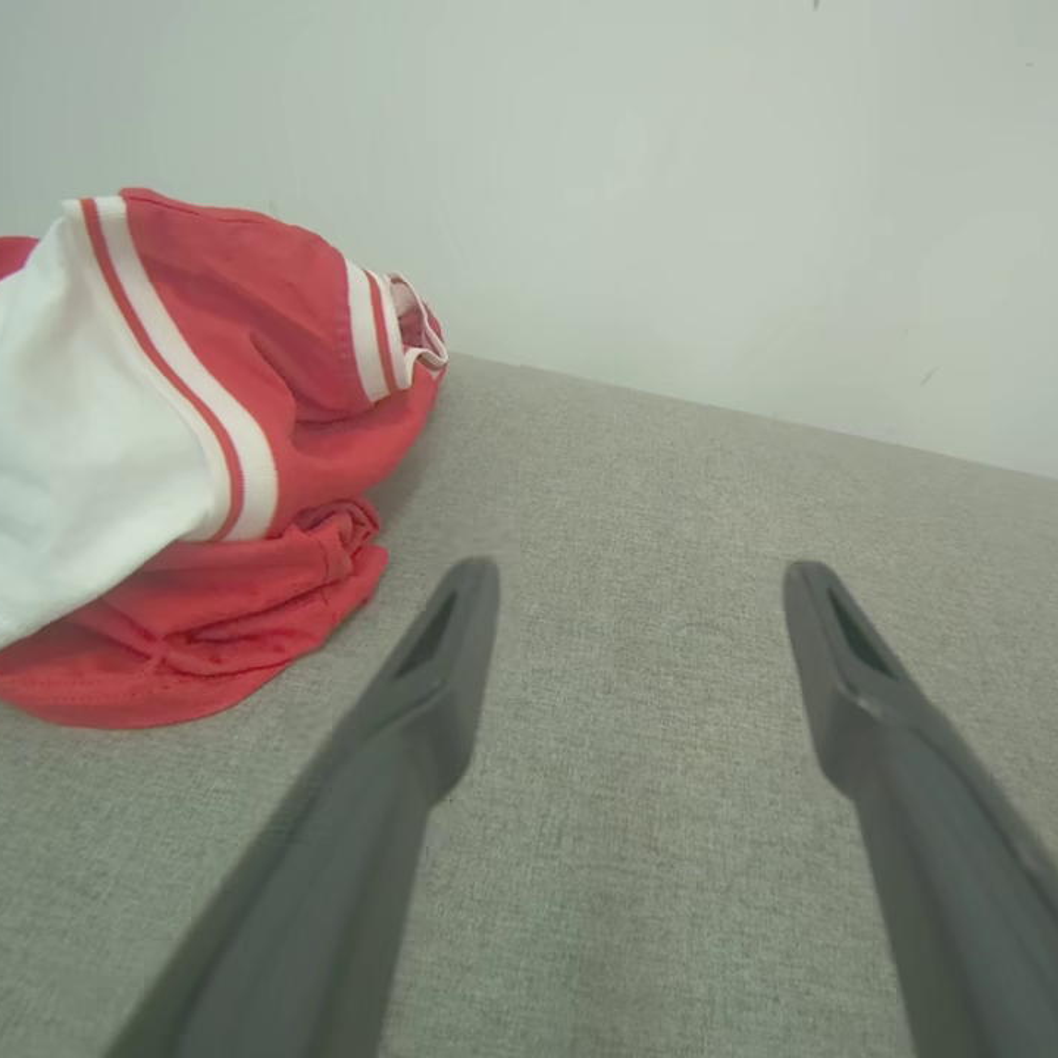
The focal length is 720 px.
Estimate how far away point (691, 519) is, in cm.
33.3
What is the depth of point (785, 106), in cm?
54.0
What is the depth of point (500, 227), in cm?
60.7
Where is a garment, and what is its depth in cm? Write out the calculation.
Location: (147, 394)
Endpoints: (2, 697), (254, 213)
Size in pixels = sqrt((254 - 2)^2 + (697 - 213)^2) = 546 px
True size ≈ 16.1 cm
Distance from the camera = focal length * true size / size in pixels = 720 * 16.1 / 546 = 21.2 cm
